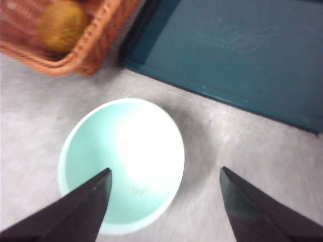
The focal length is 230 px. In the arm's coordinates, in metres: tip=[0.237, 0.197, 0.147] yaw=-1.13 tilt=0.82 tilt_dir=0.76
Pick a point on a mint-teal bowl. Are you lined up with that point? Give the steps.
Mint-teal bowl: pixel (120, 161)
Where the gripper would land, going straight down: (202, 194)
Gap right in the image ~ -0.092 m
Gap up in the image ~ 0.035 m
Image right, in the arm's axes = (cos(yaw), sin(yaw)) = (cos(-1.13), sin(-1.13)) = (0.427, -0.904)
Image up, in the arm's axes = (-sin(yaw), cos(yaw)) = (0.904, 0.427)
Move = gap right * image right + gap up * image up = -0.092 * (0.427, -0.904) + 0.035 * (0.904, 0.427) = (-0.008, 0.098) m
Goal = tip + move = (0.237, 0.197) + (-0.008, 0.098) = (0.229, 0.295) m
Length of the move = sqrt((-0.008)**2 + 0.098**2) = 0.098 m
Lined up (within 0.02 m)? 0.098 >= 0.02, so no
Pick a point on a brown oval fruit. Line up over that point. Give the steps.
Brown oval fruit: pixel (62, 23)
Where the gripper would land, going straight down: (202, 194)
Gap right in the image ~ -0.165 m
Gap up in the image ~ 0.211 m
Image right, in the arm's axes = (cos(yaw), sin(yaw)) = (cos(-1.13), sin(-1.13)) = (0.427, -0.904)
Image up, in the arm's axes = (-sin(yaw), cos(yaw)) = (0.904, 0.427)
Move = gap right * image right + gap up * image up = -0.165 * (0.427, -0.904) + 0.211 * (0.904, 0.427) = (0.120, 0.239) m
Goal = tip + move = (0.237, 0.197) + (0.120, 0.239) = (0.357, 0.436) m
Length of the move = sqrt(0.120**2 + 0.239**2) = 0.267 m
Lined up before moving (within 0.02 m)? 0.267 >= 0.02, so no
